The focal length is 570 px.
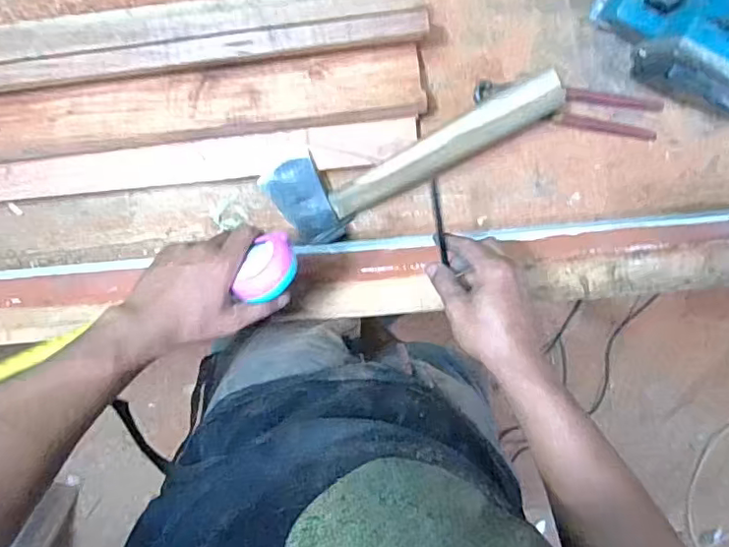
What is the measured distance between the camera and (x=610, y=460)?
16.92 inches

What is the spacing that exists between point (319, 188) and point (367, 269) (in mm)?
114

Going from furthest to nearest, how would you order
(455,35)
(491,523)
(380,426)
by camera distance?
(455,35) > (380,426) > (491,523)

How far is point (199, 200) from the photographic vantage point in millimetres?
724

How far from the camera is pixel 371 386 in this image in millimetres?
526

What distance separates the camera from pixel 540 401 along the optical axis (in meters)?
0.45

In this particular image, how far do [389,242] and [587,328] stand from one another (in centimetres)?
86.4

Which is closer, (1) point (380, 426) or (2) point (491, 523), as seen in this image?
(2) point (491, 523)

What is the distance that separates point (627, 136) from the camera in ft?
2.30

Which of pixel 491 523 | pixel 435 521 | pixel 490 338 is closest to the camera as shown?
pixel 435 521

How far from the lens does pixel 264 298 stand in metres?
0.53

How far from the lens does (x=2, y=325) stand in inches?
28.04

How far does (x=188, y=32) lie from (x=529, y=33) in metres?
0.39

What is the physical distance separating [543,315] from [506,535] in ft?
3.59

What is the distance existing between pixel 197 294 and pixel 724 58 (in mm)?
590

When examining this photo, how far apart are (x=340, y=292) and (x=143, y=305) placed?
10.67 inches

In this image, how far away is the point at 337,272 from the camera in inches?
27.32

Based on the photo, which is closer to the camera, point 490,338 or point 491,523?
point 491,523

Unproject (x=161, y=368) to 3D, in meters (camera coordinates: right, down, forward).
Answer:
(-0.519, 0.243, 1.450)

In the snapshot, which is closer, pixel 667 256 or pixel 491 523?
pixel 491 523

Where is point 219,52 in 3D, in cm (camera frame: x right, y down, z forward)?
(-15.6, -23.8, 61.3)

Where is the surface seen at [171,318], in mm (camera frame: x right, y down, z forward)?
(-167, 39, 491)

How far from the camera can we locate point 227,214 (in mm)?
728
